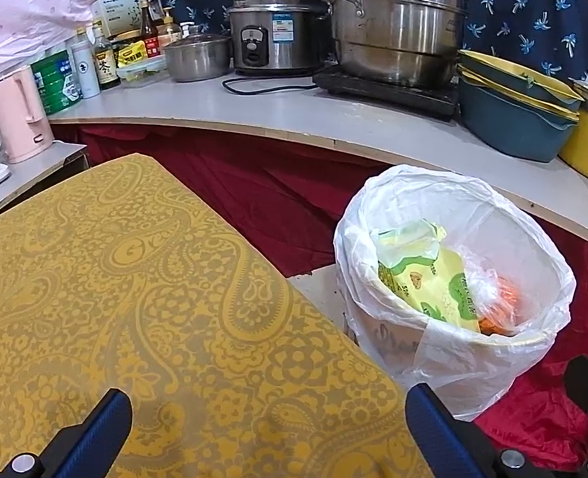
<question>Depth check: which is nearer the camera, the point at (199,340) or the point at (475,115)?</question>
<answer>point at (199,340)</answer>
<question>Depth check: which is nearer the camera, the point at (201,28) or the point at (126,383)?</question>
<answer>point at (126,383)</answer>
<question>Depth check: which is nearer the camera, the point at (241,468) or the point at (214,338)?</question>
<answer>point at (241,468)</answer>
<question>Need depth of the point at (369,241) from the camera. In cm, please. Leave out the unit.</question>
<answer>29.3</answer>
